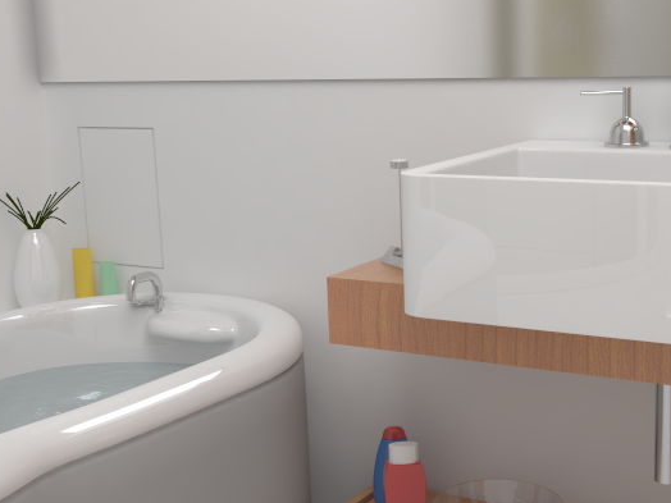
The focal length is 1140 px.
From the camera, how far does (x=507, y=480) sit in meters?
2.23

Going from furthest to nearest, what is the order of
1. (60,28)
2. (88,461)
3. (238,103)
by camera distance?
(60,28) > (238,103) > (88,461)

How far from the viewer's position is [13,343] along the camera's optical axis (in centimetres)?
247

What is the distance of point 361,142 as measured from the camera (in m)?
2.36

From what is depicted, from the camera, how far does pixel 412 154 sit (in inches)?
90.6

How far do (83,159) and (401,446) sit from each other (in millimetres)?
1145

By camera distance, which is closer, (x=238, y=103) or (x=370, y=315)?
(x=370, y=315)

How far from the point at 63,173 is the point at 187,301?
1.75ft

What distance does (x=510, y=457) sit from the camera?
2.31 m

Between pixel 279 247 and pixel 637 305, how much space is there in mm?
1126

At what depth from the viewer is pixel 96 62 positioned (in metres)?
2.70

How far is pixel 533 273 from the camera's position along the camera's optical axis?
1.61m

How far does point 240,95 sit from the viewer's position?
2.51 metres

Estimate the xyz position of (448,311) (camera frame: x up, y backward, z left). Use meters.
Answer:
(-0.09, -1.69, -0.17)

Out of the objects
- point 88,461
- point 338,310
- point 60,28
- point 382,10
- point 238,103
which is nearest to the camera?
point 88,461

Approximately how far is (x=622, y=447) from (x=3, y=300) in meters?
1.49

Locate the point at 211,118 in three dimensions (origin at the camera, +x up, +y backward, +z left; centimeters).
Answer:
(30, -256, 28)

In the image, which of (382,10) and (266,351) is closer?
(266,351)

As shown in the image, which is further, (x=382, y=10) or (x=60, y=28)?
(x=60, y=28)

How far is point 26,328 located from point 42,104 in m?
0.62

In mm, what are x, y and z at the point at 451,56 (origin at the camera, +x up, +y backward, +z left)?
(379, -2208, -226)

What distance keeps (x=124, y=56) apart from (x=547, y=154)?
1112mm

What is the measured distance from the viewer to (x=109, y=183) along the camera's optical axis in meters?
2.76
